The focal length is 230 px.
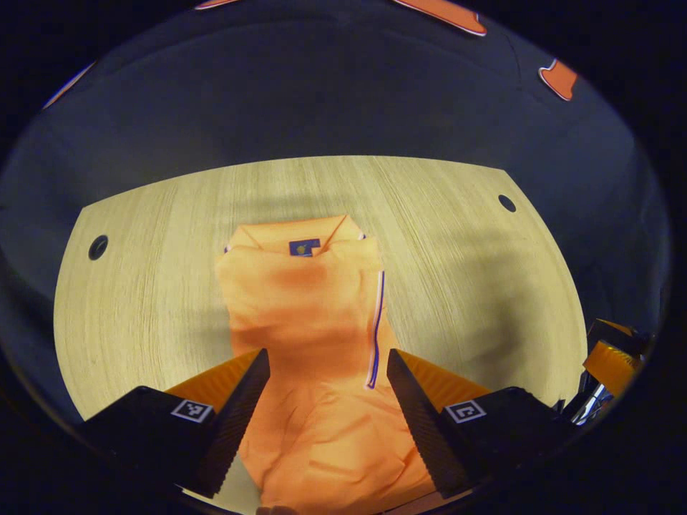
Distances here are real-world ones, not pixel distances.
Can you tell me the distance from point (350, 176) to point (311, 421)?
0.428 meters

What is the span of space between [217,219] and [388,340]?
0.312 metres

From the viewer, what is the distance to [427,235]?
1.131ft

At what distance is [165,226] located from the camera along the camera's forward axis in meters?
0.295

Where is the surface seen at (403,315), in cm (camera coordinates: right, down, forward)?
(7.7, 8.2, 27.3)

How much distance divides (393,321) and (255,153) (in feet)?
1.243

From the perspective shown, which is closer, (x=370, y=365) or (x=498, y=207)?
(x=370, y=365)

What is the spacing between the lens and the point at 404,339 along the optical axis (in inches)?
10.11

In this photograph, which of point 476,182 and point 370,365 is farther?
point 476,182

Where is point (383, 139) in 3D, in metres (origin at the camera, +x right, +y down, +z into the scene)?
(0.079, -0.253, 0.377)

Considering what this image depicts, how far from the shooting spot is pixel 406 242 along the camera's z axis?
33.2 centimetres

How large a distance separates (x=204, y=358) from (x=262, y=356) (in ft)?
0.445

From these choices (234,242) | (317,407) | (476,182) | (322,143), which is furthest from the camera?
(476,182)

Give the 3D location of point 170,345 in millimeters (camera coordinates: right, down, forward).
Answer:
(-211, 123, 203)

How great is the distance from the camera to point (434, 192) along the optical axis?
405 mm

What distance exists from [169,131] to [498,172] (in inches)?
30.79

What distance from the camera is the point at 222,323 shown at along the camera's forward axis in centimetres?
23.0

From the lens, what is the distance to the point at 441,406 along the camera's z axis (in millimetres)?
74

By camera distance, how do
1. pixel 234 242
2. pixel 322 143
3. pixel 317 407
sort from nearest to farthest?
1. pixel 317 407
2. pixel 234 242
3. pixel 322 143

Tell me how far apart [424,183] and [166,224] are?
483 mm

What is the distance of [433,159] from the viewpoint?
46.6 cm

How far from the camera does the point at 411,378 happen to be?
105 millimetres

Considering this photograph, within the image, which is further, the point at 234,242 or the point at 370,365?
the point at 234,242
